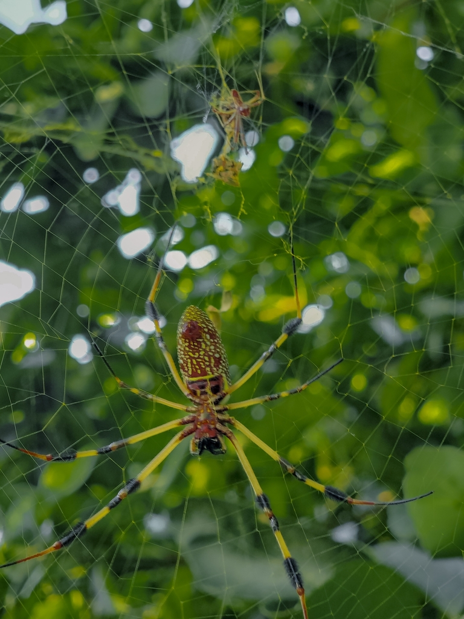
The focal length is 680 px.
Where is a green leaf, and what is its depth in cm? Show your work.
Position in the image: (404, 83)
Edge pixels: (394, 20), (414, 147)
Apparent span = sqrt((414 - 394)**2 + (147 - 20)**2) = 129 px
True span ~ 10.0 cm
Distance = focal length * true span / apparent span = 680 * 10.0 / 129 = 52.7 cm
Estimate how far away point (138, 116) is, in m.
0.60
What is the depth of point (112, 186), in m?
0.61
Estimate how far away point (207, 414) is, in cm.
56.5
